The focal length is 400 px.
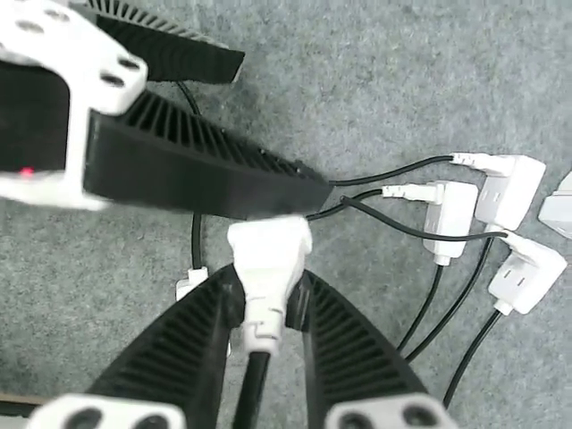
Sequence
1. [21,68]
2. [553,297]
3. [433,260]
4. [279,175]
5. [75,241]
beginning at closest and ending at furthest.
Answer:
1. [21,68]
2. [279,175]
3. [75,241]
4. [433,260]
5. [553,297]

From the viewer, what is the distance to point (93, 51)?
92 millimetres

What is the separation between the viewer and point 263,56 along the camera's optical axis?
0.798ft

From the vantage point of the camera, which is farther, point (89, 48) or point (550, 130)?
point (550, 130)

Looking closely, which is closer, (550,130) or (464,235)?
(464,235)

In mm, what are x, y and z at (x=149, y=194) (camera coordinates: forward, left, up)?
(99, 35, 5)

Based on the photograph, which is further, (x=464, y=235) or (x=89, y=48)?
(x=464, y=235)

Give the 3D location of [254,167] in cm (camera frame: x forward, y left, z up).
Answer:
(10.7, 1.1, 1.3)

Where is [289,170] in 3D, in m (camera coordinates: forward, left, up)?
(0.114, 0.001, 0.013)

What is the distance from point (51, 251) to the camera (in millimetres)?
234

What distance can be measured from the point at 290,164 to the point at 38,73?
6.4 cm

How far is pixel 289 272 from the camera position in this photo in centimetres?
11.6

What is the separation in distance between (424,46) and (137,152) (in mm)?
236

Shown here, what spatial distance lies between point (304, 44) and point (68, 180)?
187mm

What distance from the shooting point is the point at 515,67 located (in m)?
0.288

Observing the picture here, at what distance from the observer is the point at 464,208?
10.33 inches

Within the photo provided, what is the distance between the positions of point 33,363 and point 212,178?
220 millimetres

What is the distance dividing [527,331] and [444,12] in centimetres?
25.5

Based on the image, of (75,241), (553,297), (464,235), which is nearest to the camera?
(75,241)

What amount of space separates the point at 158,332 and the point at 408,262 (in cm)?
23.0

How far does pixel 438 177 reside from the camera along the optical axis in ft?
0.942

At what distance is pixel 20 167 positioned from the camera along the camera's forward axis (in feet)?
0.329

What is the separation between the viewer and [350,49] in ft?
0.839
